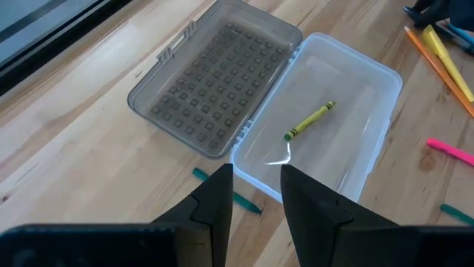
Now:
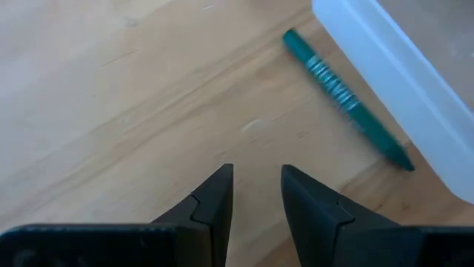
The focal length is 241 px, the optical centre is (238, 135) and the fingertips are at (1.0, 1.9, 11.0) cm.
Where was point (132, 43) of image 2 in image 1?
[142, 160]
